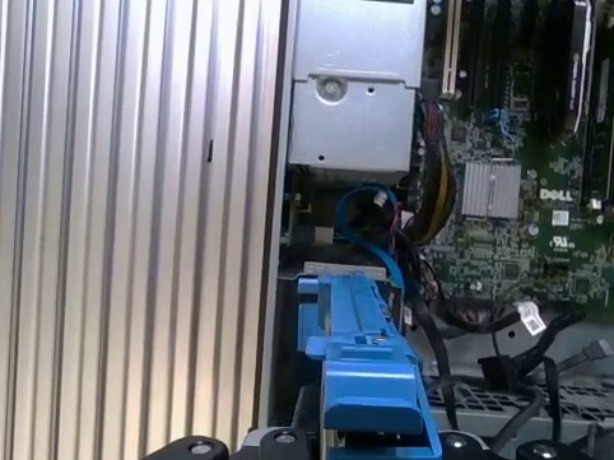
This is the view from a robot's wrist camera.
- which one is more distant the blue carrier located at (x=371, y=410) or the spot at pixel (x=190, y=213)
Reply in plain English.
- Of the blue carrier located at (x=371, y=410) and the spot at pixel (x=190, y=213), the one sitting further away is the spot at pixel (x=190, y=213).
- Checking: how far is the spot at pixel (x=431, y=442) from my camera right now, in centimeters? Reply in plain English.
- The z-distance from the camera to the spot at pixel (x=431, y=442) is 10.1 cm.
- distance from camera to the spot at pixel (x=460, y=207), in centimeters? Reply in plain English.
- Looking through the camera, the spot at pixel (x=460, y=207) is about 39.8 cm away.
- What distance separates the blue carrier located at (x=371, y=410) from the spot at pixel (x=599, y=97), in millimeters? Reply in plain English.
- The Euclidean distance from the blue carrier located at (x=371, y=410) to the spot at pixel (x=599, y=97) measures 375 mm.
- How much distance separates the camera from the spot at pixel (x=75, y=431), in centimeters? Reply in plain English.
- From the lens, the spot at pixel (x=75, y=431) is about 44.3 cm away.
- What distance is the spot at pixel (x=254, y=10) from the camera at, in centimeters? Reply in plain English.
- In this image, the depth of the spot at pixel (x=254, y=10) is roughly 43.9 cm.
